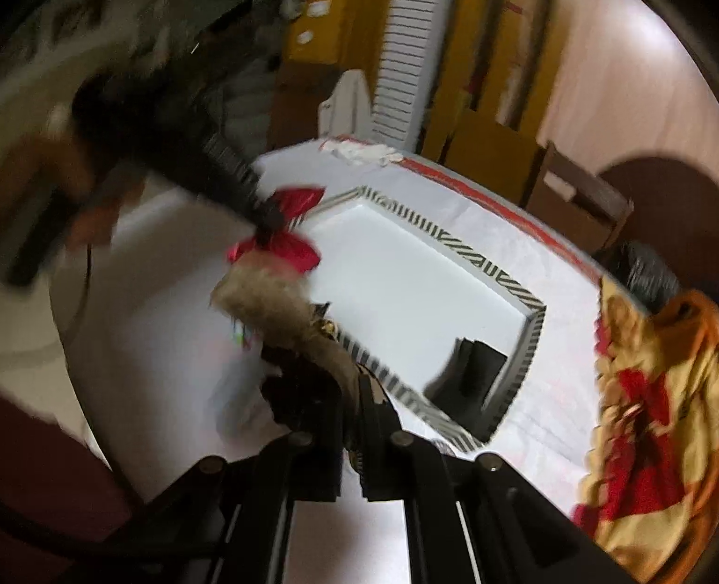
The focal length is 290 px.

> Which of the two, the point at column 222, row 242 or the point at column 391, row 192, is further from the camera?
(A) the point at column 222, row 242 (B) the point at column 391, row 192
(B)
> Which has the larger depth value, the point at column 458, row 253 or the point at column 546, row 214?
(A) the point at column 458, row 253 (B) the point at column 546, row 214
(B)
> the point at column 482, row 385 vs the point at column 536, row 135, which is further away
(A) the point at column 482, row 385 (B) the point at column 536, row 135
(B)
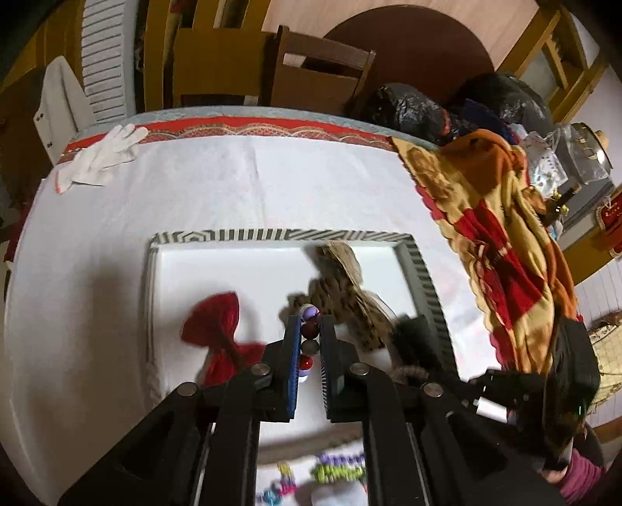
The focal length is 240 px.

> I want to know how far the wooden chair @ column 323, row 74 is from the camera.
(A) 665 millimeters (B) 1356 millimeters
(A)
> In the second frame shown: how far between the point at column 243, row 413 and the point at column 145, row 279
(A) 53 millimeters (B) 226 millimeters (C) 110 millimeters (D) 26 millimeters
(B)
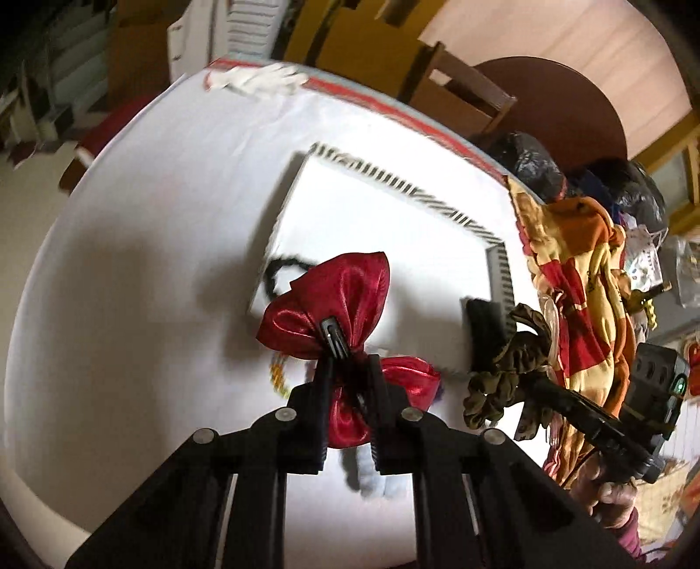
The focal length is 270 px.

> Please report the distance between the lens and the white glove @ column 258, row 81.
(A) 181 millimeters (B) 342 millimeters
(B)
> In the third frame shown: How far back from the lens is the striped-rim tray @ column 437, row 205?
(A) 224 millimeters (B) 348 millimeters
(B)
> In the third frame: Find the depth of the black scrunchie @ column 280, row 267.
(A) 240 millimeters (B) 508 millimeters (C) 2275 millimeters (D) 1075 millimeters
(A)
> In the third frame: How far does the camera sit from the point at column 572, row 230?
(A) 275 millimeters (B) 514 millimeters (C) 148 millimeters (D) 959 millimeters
(B)
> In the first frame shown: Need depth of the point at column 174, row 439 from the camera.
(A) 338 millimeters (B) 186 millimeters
(B)
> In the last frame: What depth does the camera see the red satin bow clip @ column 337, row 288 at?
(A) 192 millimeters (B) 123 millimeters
(B)
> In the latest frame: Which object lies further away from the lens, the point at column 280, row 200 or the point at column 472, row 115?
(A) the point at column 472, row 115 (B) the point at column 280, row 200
(A)
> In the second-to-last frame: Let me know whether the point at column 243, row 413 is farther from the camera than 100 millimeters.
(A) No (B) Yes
(A)
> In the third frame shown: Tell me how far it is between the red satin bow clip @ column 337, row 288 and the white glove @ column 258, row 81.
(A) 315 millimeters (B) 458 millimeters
(B)
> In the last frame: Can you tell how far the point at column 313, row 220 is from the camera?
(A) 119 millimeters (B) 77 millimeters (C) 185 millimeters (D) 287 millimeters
(D)
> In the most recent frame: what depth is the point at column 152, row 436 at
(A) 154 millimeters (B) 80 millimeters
(A)
